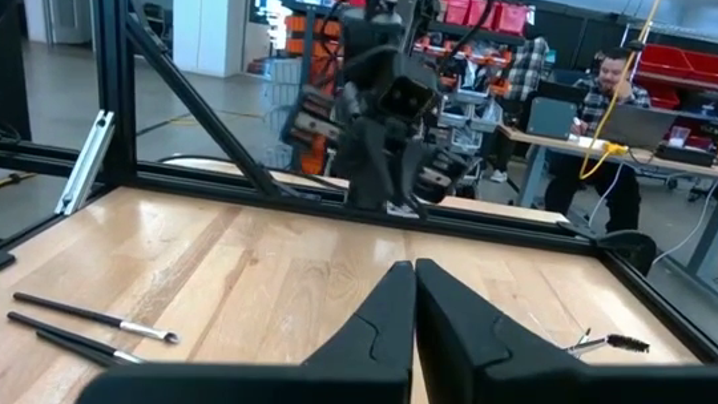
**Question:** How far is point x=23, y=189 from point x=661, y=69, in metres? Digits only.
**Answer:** 4.64

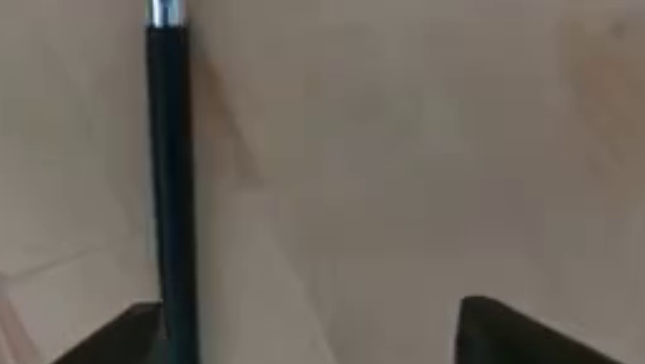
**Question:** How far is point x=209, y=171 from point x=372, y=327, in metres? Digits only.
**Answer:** 0.04

